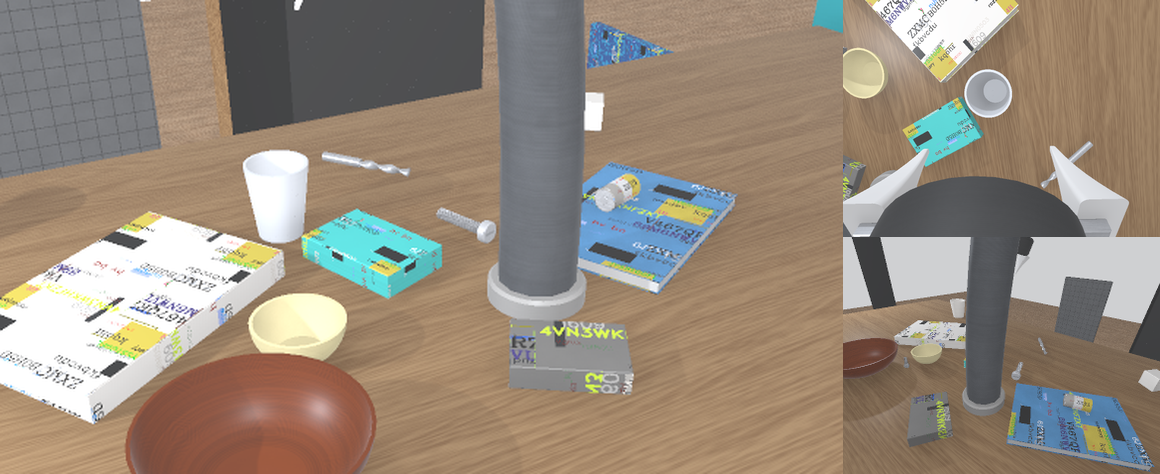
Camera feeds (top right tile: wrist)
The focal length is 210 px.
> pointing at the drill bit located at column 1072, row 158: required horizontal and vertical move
Right: 12.9 cm; down: 15.1 cm
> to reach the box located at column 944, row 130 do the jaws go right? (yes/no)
No
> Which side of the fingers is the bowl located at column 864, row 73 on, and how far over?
Left: 23.4 cm
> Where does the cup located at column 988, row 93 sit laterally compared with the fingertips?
Left: 1.4 cm
